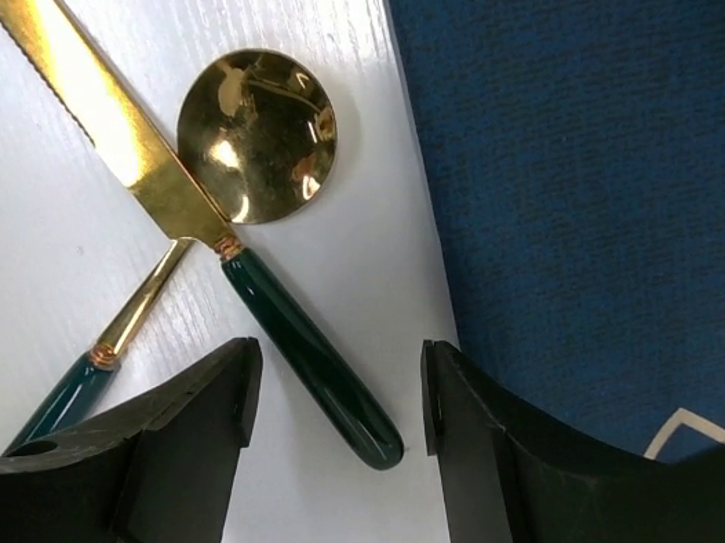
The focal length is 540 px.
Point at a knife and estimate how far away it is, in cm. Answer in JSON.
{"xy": [36, 18], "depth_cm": 13.3}
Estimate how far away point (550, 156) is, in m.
0.142
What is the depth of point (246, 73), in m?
0.133
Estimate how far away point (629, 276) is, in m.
0.153
